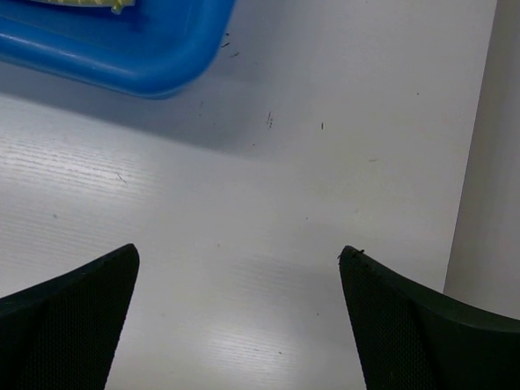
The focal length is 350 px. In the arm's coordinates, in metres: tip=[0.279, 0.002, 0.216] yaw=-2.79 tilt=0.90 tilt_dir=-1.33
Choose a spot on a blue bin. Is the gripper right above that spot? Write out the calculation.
Blue bin: at (0, 32)
Where the gripper would land: (220, 230)
Gap right in the image: about -0.128 m
Gap up in the image: about 0.117 m
Image right, in the arm's axes = (cos(yaw), sin(yaw)) = (cos(-2.79), sin(-2.79)) = (-0.939, -0.344)
Image up, in the arm's axes = (-sin(yaw), cos(yaw)) = (0.344, -0.939)
Move = gap right * image right + gap up * image up = -0.128 * (-0.939, -0.344) + 0.117 * (0.344, -0.939) = (0.160, -0.066) m
Target = tip + move = (0.279, 0.002) + (0.160, -0.066) = (0.439, -0.064) m
Length of the move = sqrt(0.160^2 + (-0.066)^2) = 0.173 m
Lined up (within 0.02 m)? 0.173 >= 0.02, so no
